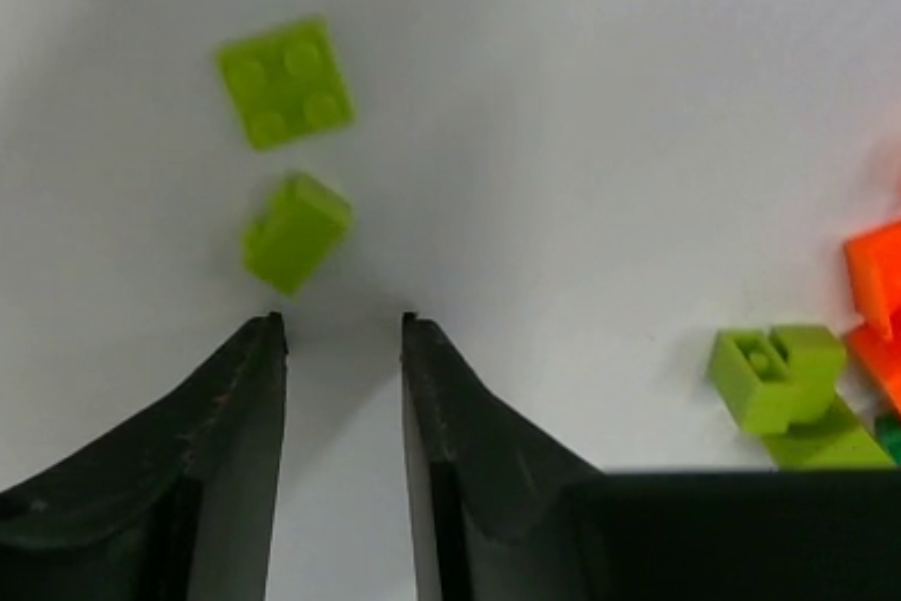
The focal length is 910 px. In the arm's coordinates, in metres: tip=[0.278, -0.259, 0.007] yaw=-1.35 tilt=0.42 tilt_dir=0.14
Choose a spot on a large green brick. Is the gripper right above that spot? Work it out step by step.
Large green brick: at (775, 380)
Spot straight below the gripper: (339, 332)
Gap right in the picture ≈ 0.071 m
Gap up in the picture ≈ -0.007 m
Picture right, in the arm's axes = (cos(yaw), sin(yaw)) = (cos(-1.35), sin(-1.35)) = (0.219, -0.976)
Picture up, in the arm's axes = (-sin(yaw), cos(yaw)) = (0.976, 0.219)
Move = gap right × picture right + gap up × picture up = 0.071 × (0.219, -0.976) + (-0.007) × (0.976, 0.219) = (0.009, -0.071) m
Goal = tip + move = (0.278, -0.259) + (0.009, -0.071) = (0.287, -0.330) m
Distance to move = √(0.009² + (-0.071)²) = 0.072 m
Lined up (within 0.02 m)? 0.072 ≥ 0.02, so no
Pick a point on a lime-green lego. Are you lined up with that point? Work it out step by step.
Lime-green lego: at (283, 75)
Spot straight below the gripper: (339, 332)
Gap right in the picture ≈ -0.007 m
Gap up in the picture ≈ 0.045 m
Picture right, in the arm's axes = (cos(yaw), sin(yaw)) = (cos(-1.35), sin(-1.35)) = (0.219, -0.976)
Picture up, in the arm's axes = (-sin(yaw), cos(yaw)) = (0.976, 0.219)
Move = gap right × picture right + gap up × picture up = -0.007 × (0.219, -0.976) + 0.045 × (0.976, 0.219) = (0.042, 0.017) m
Goal = tip + move = (0.278, -0.259) + (0.042, 0.017) = (0.320, -0.242) m
Distance to move = √(0.042² + 0.017²) = 0.045 m
Lined up (within 0.02 m)? 0.045 ≥ 0.02, so no
